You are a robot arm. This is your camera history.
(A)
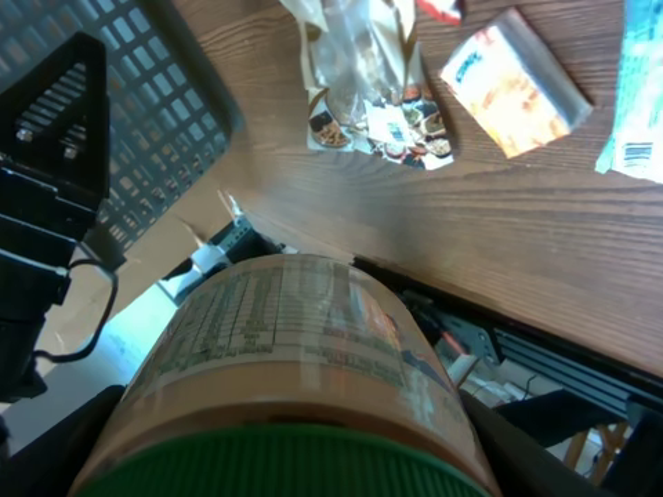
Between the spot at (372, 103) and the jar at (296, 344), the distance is 311 millimetres.
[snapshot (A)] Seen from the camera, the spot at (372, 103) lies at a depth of 354 millimetres.
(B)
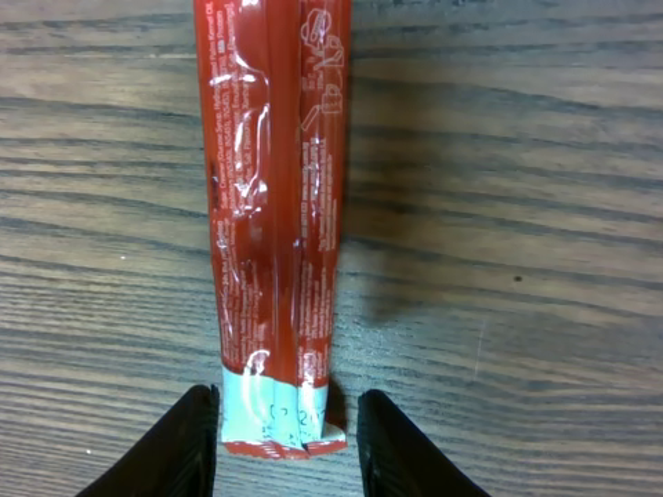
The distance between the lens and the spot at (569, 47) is 89 millimetres.
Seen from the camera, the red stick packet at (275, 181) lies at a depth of 86 millimetres.
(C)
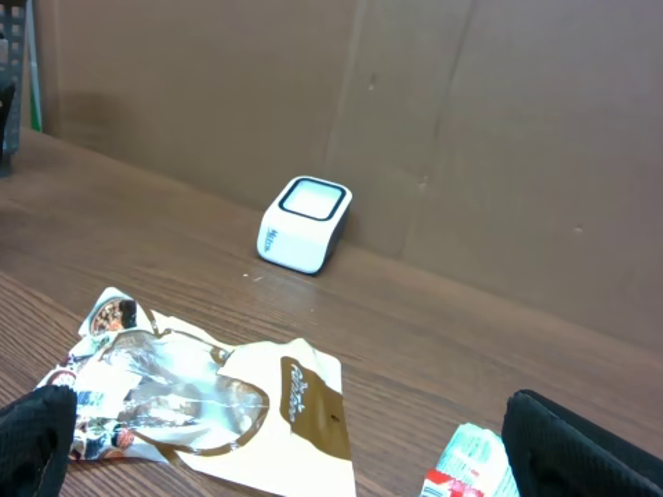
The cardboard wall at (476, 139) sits 582 millimetres from the camera.
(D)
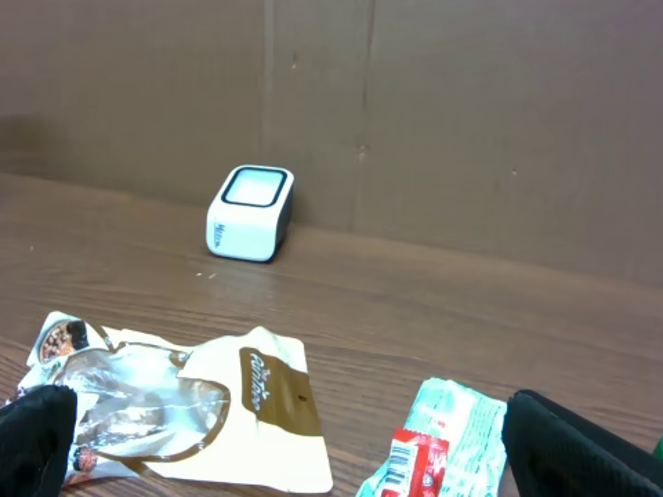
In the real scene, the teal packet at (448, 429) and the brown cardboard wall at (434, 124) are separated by 395 millimetres, point to point.
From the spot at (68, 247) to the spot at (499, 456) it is 535 millimetres.
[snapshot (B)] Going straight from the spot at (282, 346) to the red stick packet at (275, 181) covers 37 millimetres.
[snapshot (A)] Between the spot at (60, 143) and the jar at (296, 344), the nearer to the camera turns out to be the jar at (296, 344).
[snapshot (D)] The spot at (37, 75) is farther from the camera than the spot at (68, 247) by 191 millimetres.
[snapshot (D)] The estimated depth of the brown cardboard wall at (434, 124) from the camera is 581 millimetres.
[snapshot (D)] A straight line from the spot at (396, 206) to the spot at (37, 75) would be 667 millimetres long.
